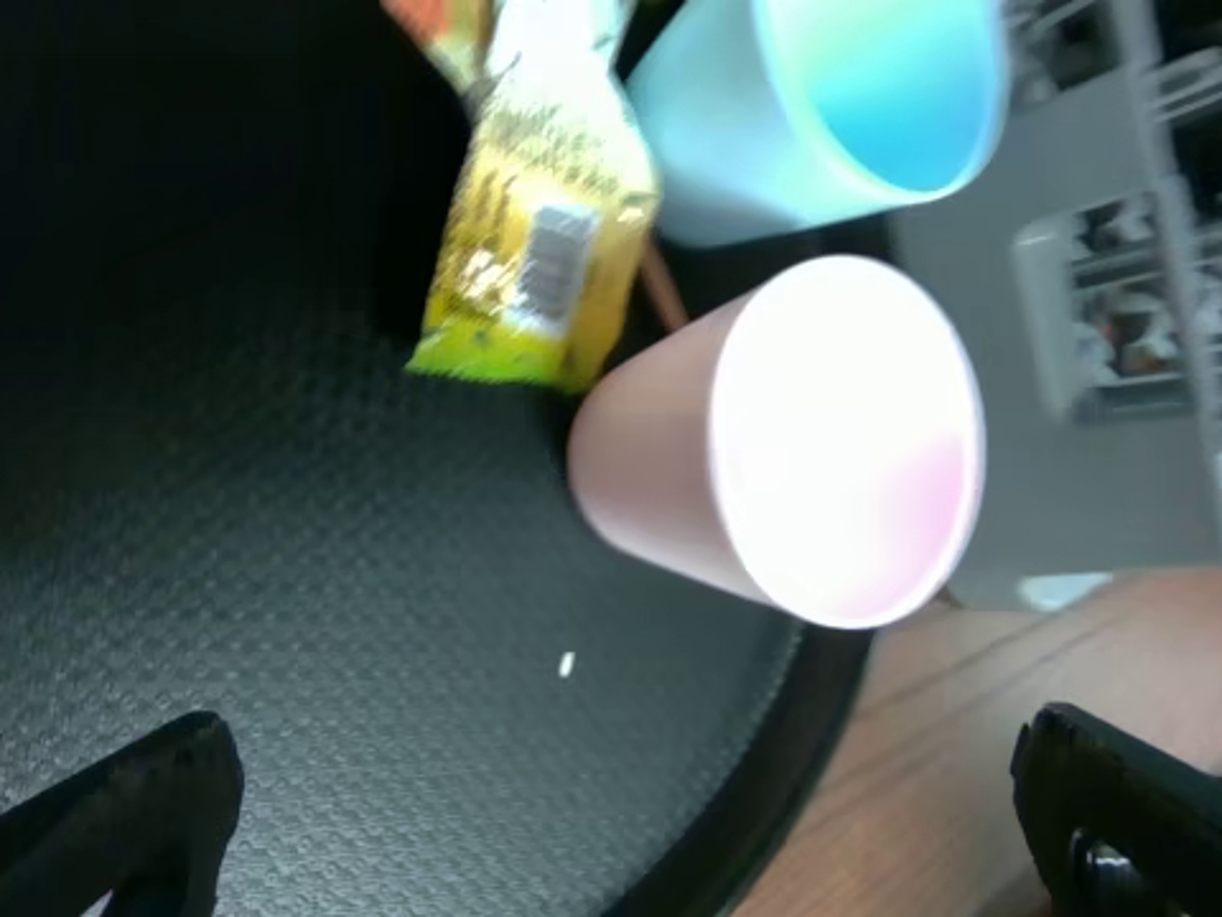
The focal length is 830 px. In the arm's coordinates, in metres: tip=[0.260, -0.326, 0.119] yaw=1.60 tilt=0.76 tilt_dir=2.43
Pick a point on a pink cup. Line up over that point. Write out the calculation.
Pink cup: pixel (780, 441)
Where the gripper would land: (349, 630)
Offset right in the image ≈ 0.061 m
Offset up in the image ≈ 0.042 m
Image right, in the arm's axes = (cos(yaw), sin(yaw)) = (cos(1.60), sin(1.60)) = (-0.029, 1.000)
Image up, in the arm's axes = (-sin(yaw), cos(yaw)) = (-1.000, -0.029)
Move = offset right × image right + offset up × image up = 0.061 × (-0.029, 1.000) + 0.042 × (-1.000, -0.029) = (-0.044, 0.060) m
New position = tip + move = (0.260, -0.326) + (-0.044, 0.060) = (0.216, -0.266) m
Length of the move = √((-0.044)² + 0.060²) = 0.074 m
Lined up already (within 0.02 m)? 0.074 ≥ 0.02, so no
